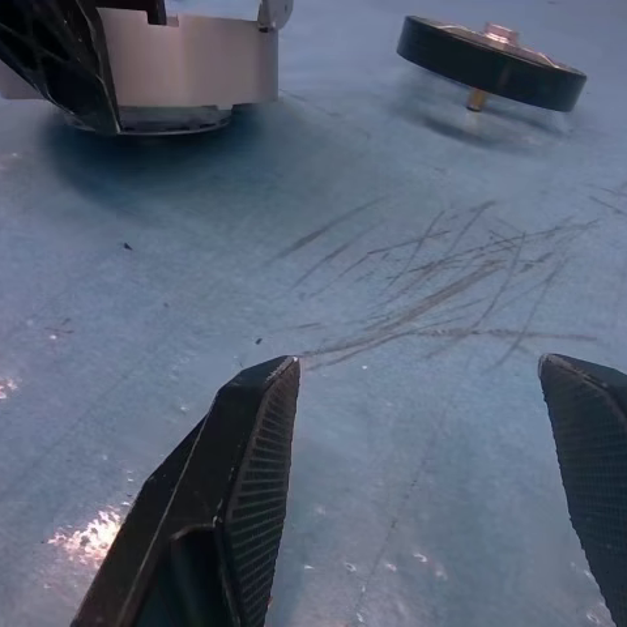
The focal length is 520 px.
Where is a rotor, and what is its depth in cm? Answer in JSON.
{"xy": [493, 59], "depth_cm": 20.5}
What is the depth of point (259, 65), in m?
0.180
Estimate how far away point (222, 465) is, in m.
0.069
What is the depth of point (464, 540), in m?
0.114
